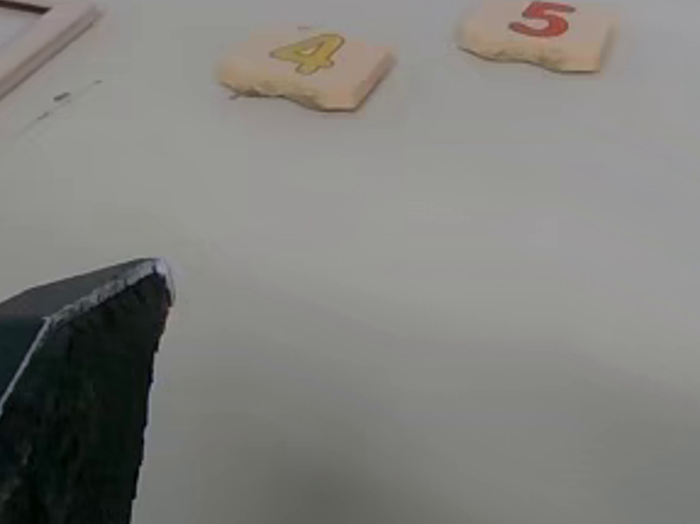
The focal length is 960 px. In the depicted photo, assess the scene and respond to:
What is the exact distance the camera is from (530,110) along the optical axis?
0.21m

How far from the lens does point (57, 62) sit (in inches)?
8.98

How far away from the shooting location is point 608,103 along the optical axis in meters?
0.21

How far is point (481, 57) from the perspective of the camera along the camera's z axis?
0.23m

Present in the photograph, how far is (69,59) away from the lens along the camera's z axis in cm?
22.9

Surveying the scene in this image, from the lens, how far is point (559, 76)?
223 mm

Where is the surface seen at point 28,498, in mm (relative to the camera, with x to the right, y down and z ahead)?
(-23, 17, 69)

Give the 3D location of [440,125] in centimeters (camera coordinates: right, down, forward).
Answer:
(2.0, -3.0, 20.8)

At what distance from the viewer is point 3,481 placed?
66 mm

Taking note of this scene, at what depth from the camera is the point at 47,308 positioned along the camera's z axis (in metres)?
0.08

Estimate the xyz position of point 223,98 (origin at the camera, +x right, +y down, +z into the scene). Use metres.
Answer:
(-0.029, -0.037, 0.217)

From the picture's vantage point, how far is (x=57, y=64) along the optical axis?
0.23 m

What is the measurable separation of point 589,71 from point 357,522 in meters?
0.14

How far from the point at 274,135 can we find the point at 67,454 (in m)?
0.14
